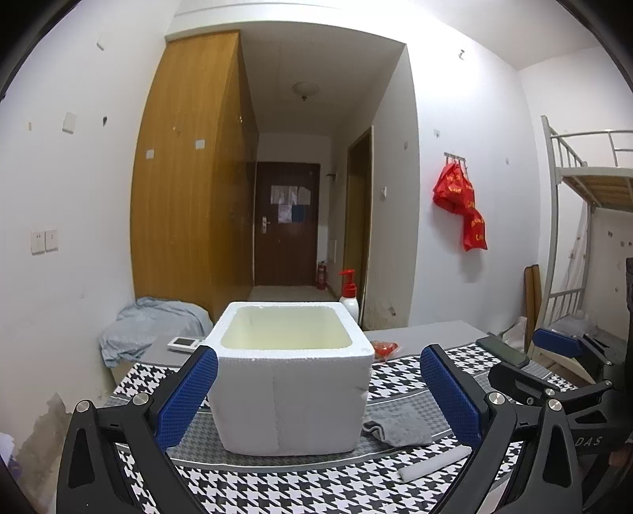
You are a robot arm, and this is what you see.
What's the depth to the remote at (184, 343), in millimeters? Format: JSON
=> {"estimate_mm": 492}
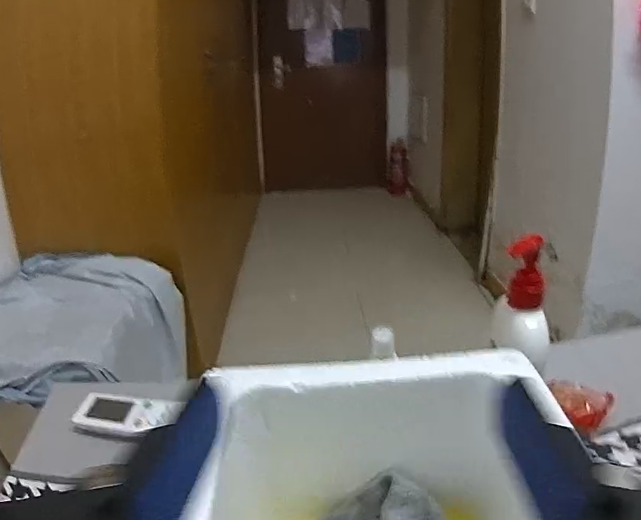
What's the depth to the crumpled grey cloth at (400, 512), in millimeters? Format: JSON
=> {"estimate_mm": 239}
